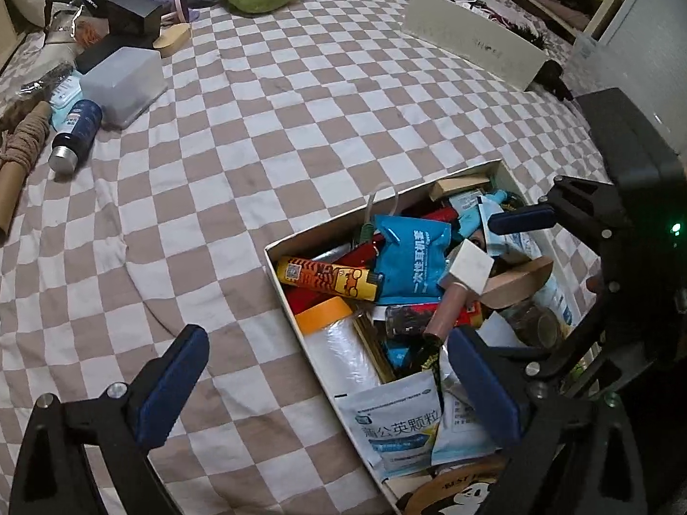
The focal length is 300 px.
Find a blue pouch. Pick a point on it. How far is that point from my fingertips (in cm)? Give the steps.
Where the fingertips would meet: at (325, 321), depth ≈ 13.1 cm
Blue pouch: at (413, 258), depth ≈ 20.7 cm
Ahead = object depth - fingertip depth = 20.7 - 13.1 = 7.6 cm
Right of the fingertips ≈ 6.3 cm
Down from the fingertips ≈ -2.4 cm
Straight-line distance = sqrt(ahead^2 + right^2 + down^2) = sqrt(7.6^2 + 6.3^2 + (-2.4)^2) = 10.2 cm
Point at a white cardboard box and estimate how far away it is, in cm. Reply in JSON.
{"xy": [437, 20], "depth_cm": 44.1}
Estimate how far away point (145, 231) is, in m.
0.243
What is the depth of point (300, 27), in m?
0.437
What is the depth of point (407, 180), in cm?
31.2
